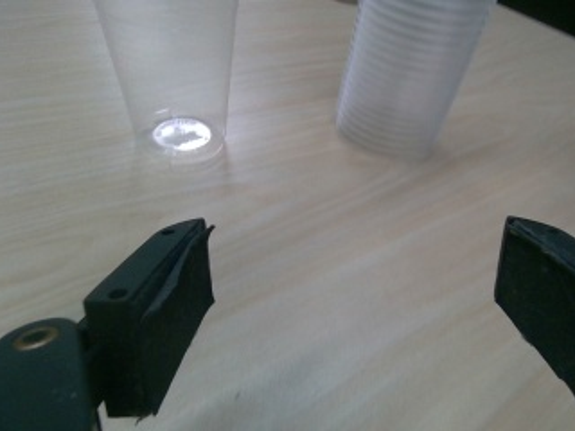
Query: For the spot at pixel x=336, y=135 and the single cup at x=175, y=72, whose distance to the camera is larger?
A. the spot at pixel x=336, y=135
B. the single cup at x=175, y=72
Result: A. the spot at pixel x=336, y=135
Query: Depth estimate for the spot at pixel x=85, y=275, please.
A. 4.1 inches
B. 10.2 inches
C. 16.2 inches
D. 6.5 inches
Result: D. 6.5 inches
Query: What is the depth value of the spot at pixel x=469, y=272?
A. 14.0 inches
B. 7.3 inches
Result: B. 7.3 inches
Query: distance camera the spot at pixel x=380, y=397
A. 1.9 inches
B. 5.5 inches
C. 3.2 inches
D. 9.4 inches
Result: B. 5.5 inches
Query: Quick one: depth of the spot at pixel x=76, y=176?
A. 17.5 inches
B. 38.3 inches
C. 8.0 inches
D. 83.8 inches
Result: C. 8.0 inches
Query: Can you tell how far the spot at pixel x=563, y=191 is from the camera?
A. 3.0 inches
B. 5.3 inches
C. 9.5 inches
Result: C. 9.5 inches
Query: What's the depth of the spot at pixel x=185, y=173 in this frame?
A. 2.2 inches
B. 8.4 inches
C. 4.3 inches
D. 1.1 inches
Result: B. 8.4 inches
